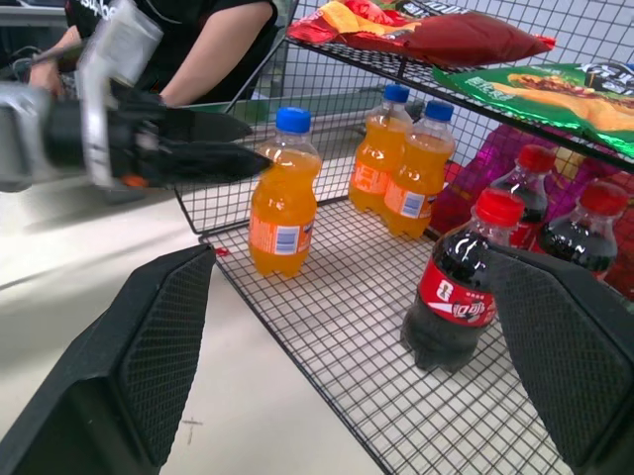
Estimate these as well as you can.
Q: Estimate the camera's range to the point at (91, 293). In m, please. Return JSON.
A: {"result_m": 0.358}
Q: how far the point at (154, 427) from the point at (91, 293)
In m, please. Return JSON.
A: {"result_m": 0.341}
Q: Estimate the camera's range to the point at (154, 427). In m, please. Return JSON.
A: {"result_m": 0.066}
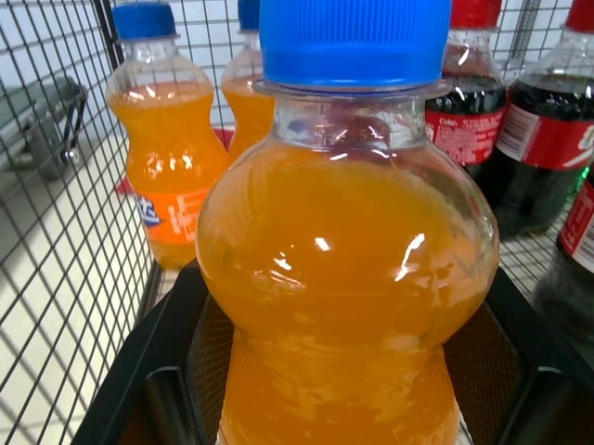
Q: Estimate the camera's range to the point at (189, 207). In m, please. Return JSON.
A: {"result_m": 0.227}
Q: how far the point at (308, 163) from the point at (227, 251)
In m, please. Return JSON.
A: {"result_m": 0.021}
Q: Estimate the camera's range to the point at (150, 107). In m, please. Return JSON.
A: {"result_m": 0.201}
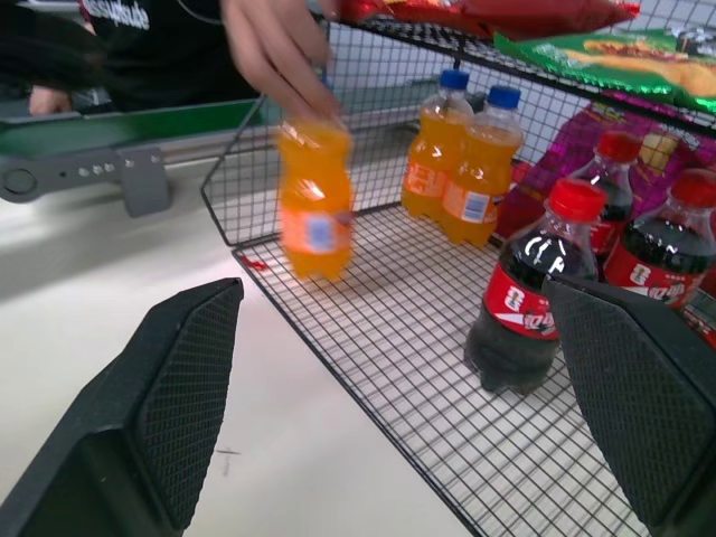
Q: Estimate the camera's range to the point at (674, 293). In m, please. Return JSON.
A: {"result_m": 0.308}
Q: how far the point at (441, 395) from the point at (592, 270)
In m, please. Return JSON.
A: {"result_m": 0.137}
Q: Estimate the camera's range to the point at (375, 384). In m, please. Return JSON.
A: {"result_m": 0.326}
